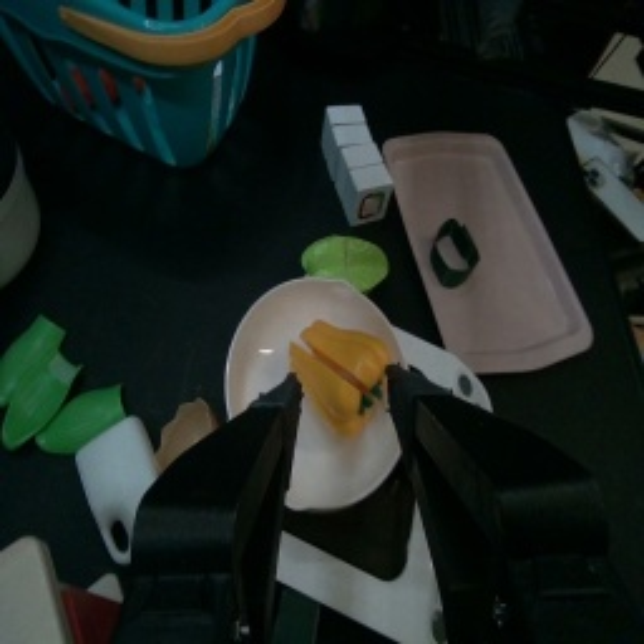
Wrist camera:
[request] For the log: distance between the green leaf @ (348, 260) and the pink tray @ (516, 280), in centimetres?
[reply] 18.3 cm
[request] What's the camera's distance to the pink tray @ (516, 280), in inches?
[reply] 15.6 in
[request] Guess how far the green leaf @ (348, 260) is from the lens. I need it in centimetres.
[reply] 34.0 cm
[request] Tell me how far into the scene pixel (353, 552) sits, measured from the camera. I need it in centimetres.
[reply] 24.1 cm
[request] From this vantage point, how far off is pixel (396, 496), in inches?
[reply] 10.1 in
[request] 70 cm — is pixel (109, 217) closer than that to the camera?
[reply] yep
